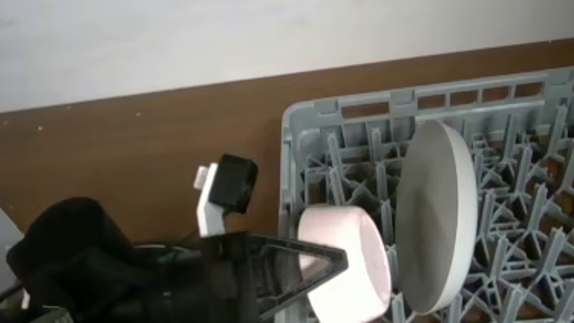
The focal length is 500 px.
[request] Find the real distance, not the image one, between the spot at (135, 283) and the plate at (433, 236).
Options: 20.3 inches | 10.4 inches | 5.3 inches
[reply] 10.4 inches
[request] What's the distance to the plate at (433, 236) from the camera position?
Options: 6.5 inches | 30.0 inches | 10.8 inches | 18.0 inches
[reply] 18.0 inches
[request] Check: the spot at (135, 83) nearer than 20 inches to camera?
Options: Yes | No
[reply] No
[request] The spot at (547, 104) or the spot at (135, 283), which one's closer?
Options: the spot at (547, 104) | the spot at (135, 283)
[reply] the spot at (135, 283)
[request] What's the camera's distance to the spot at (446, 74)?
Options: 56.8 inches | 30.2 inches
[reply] 30.2 inches
